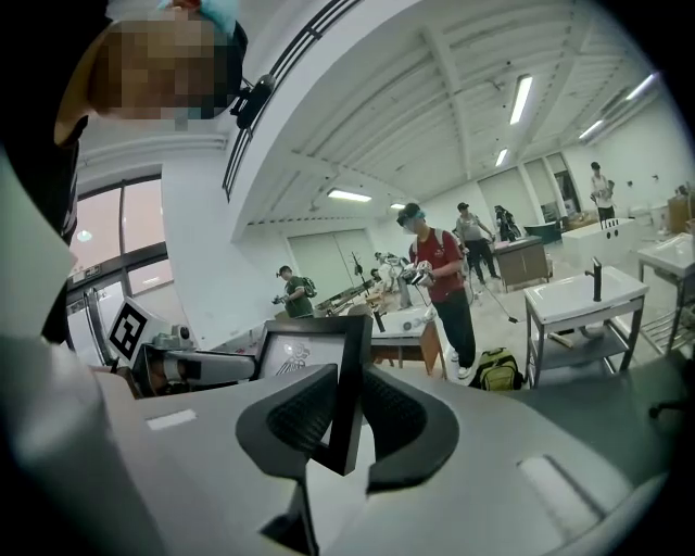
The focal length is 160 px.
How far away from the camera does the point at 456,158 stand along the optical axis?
2.905 meters

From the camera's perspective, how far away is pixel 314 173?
2036 millimetres

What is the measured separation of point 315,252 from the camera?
172.71 inches

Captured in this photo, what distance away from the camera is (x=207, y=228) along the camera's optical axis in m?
2.456

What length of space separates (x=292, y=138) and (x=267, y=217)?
2.189m

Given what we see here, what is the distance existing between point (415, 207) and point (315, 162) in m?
1.631

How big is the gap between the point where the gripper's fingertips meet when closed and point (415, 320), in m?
1.090

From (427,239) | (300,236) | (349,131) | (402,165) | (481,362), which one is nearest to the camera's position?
(481,362)

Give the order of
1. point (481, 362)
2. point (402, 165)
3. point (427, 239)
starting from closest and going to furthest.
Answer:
point (481, 362) → point (427, 239) → point (402, 165)

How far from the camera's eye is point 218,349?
196.6 centimetres

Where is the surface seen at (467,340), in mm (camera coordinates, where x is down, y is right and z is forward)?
(523, 1067, 1222)

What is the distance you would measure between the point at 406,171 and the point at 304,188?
7.543 ft

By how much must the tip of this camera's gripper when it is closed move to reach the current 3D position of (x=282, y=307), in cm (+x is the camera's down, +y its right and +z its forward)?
(50.2, -136.0, 320.3)

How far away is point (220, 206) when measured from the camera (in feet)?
8.697

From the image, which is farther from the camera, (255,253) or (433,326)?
(255,253)

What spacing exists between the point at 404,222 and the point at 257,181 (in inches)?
67.76

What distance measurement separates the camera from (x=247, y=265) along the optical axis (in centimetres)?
294.9

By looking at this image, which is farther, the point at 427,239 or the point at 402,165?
the point at 402,165

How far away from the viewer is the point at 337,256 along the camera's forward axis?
16.162 feet

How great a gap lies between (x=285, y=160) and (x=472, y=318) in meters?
3.301

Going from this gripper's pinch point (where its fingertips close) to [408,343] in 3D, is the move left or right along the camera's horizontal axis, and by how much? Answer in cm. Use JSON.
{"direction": "right", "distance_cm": 43.4}

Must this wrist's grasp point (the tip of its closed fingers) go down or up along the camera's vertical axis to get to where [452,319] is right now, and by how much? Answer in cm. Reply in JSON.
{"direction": "down", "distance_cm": 28.6}

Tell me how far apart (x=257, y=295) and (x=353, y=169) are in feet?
9.740

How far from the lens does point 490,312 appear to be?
1941mm

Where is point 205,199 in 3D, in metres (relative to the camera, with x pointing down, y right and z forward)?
(-1.629, -2.795, 2.429)

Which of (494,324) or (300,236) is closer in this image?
(494,324)

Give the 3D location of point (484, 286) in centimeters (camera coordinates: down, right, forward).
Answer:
(9.0, 277.1, 274.1)
